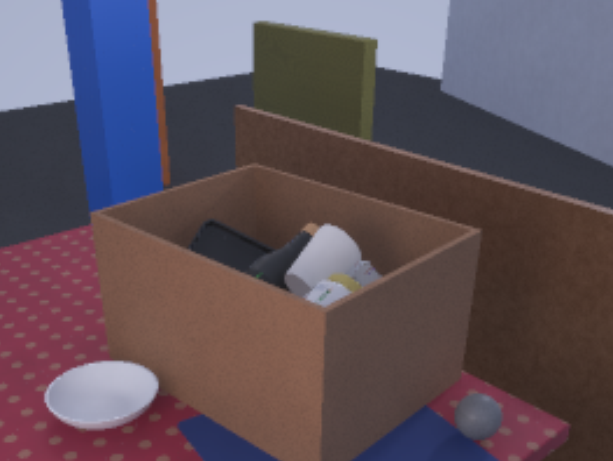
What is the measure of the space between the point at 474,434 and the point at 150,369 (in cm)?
43.2

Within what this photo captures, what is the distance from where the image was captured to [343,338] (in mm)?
764

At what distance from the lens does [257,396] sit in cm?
84.0

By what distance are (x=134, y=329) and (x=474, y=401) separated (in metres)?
0.451

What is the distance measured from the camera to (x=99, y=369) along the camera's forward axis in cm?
97.7

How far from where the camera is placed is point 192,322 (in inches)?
34.89

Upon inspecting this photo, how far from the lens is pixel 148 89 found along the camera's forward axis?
2.427m

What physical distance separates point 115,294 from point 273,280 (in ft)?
0.709

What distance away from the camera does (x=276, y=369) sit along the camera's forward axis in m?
0.803

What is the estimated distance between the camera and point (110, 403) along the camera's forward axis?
37.00 inches

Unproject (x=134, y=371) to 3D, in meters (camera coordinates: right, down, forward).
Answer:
(-0.231, 0.190, 0.974)

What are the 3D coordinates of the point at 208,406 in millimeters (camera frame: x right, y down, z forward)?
(-124, 223, 915)

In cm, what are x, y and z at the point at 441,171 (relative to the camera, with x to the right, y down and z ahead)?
(23.5, -9.8, 132.9)

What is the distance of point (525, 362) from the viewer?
128.3 cm

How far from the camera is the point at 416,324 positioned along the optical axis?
2.870ft
